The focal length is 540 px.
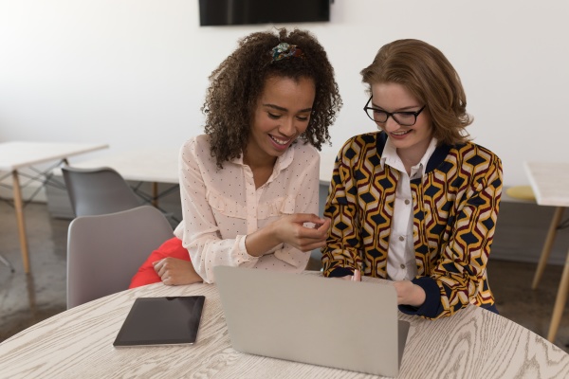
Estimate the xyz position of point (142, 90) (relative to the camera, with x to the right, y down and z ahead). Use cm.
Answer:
(-118, -82, 446)

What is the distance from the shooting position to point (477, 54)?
3.45 meters

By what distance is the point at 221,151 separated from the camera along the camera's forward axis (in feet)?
5.04

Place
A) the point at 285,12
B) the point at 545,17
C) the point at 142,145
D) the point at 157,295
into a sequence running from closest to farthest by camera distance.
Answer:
the point at 157,295, the point at 545,17, the point at 285,12, the point at 142,145

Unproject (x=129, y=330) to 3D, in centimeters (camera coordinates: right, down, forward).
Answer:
(-34, 31, 119)

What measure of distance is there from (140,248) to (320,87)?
82 cm

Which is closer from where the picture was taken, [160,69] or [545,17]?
[545,17]

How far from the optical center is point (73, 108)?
15.6 feet

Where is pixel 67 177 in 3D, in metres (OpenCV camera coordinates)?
(-1.11, -0.06, 2.74)

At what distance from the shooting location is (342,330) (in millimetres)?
958

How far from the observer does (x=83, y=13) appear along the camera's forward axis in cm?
448

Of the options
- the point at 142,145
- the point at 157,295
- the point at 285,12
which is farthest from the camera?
the point at 142,145

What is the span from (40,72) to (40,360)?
4246mm

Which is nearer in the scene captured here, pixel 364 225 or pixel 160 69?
pixel 364 225

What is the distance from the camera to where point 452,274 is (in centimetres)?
133

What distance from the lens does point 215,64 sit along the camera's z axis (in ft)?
13.7

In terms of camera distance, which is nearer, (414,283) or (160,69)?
(414,283)

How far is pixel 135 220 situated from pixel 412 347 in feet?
3.54

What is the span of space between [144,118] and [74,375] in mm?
3691

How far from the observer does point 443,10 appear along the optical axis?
3463mm

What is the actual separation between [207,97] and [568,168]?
79.4 inches

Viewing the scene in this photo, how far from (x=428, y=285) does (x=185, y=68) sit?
135 inches

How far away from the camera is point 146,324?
122cm
